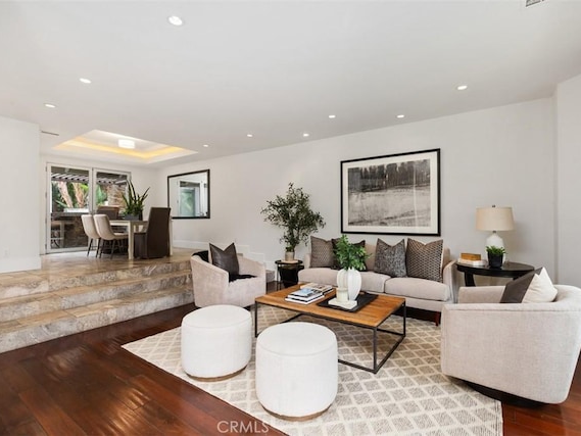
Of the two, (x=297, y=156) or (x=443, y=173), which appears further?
(x=297, y=156)

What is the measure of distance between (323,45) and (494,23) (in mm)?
1295

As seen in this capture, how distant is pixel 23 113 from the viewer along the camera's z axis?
4.26 m

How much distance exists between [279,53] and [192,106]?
1747mm

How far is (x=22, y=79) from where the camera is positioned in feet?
10.5

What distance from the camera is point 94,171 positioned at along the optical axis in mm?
7527

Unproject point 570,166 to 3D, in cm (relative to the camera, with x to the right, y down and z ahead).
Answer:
(295, -54, 297)

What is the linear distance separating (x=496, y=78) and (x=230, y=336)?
11.9 ft

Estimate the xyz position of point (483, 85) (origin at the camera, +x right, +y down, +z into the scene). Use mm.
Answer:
(2128, -1461, 3151)

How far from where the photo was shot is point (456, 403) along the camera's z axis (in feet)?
6.63

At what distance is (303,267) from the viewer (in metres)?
5.08

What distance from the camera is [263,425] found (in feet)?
6.24

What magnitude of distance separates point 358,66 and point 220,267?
296cm

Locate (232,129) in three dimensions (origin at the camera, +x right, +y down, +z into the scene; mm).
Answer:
(-934, -1439, 4836)

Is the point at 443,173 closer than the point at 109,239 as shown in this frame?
Yes

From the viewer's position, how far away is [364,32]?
2.26m

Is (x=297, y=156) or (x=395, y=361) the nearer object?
(x=395, y=361)

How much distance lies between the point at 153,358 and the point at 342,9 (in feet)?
10.8

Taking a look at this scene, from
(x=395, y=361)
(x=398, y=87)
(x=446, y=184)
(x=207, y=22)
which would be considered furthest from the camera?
(x=446, y=184)

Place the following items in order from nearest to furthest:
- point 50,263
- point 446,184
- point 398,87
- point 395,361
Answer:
point 395,361 < point 398,87 < point 446,184 < point 50,263

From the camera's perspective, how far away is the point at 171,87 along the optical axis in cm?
330

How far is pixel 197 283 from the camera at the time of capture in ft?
13.3

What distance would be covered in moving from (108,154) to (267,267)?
4.75m
